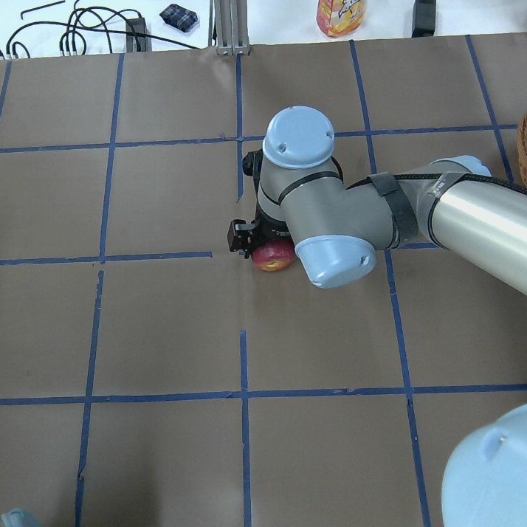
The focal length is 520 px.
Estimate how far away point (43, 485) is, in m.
0.746
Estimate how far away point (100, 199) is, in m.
0.942
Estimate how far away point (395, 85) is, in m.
1.012
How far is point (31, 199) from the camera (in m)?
0.952
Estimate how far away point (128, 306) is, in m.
0.858
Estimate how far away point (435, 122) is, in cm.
97.5
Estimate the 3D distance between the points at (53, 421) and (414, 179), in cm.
61.6
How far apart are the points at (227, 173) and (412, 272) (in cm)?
37.0
